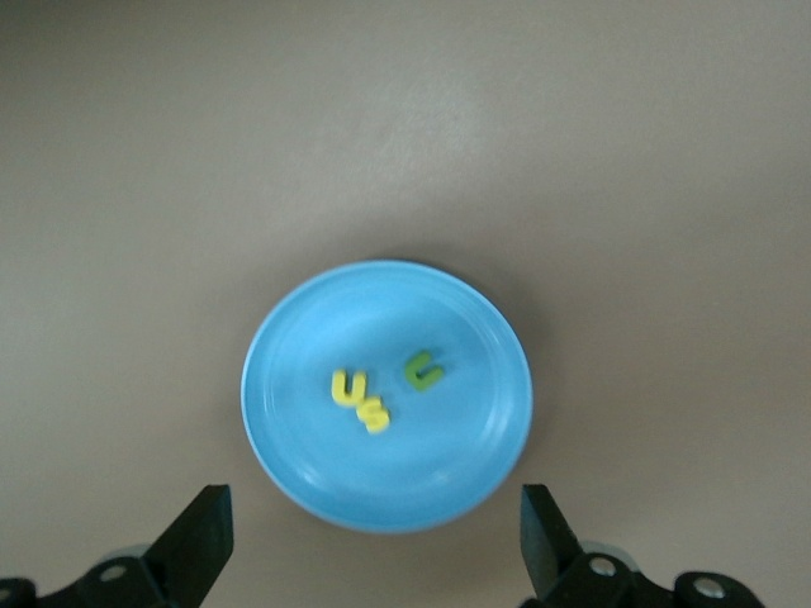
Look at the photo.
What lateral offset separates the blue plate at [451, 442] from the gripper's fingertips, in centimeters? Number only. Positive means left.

-4.1

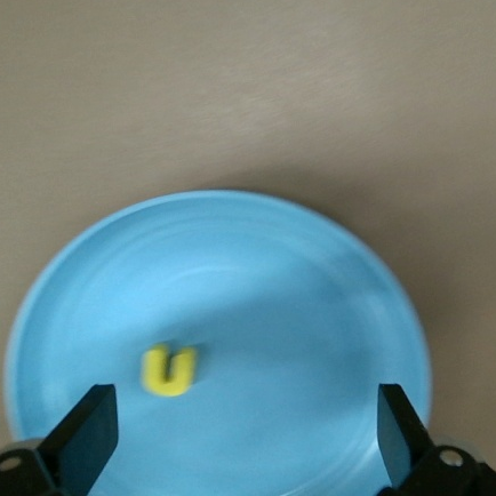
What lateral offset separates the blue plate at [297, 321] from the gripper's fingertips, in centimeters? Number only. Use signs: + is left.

-2.1

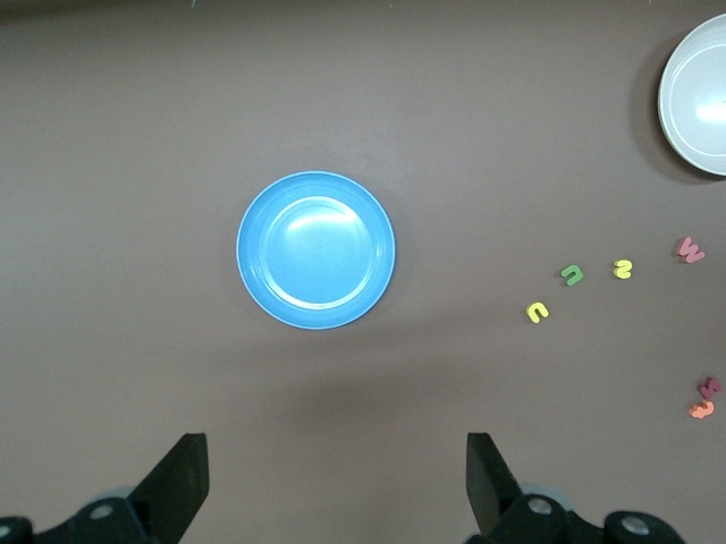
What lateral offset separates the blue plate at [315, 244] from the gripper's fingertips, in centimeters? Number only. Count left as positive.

5.5

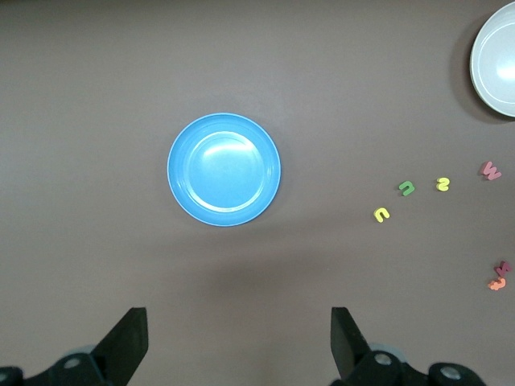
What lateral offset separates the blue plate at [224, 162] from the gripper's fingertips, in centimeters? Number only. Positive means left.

5.4

